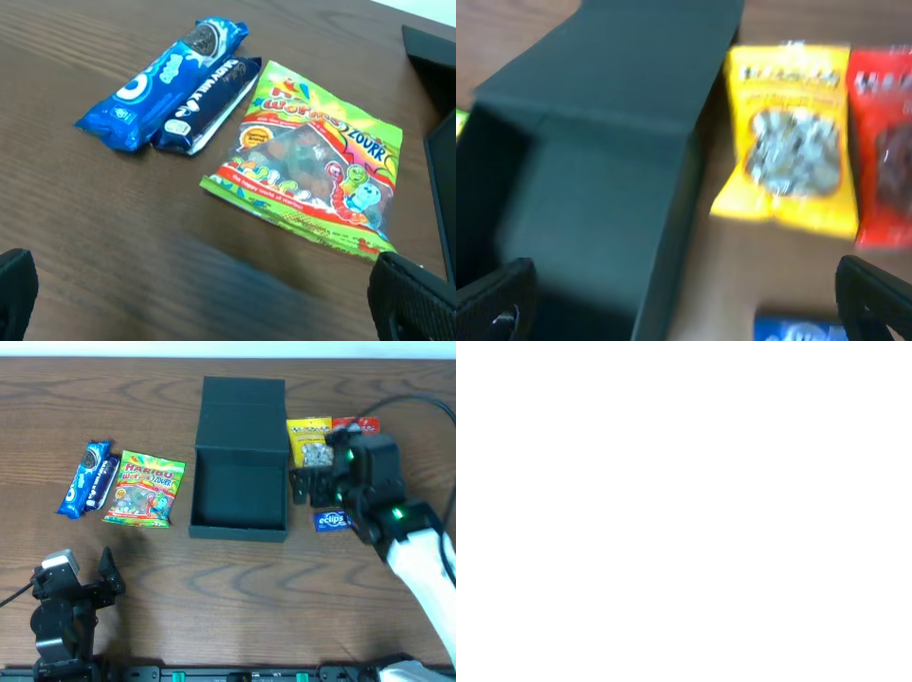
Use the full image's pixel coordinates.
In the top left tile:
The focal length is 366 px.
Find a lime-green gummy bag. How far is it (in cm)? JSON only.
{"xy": [310, 158], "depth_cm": 27.5}
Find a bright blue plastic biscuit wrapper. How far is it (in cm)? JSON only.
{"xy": [158, 81], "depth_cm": 27.1}
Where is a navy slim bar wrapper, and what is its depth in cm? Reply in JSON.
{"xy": [204, 107], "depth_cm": 28.5}
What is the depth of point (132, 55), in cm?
35.0
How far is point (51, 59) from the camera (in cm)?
32.4
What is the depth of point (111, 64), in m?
0.335
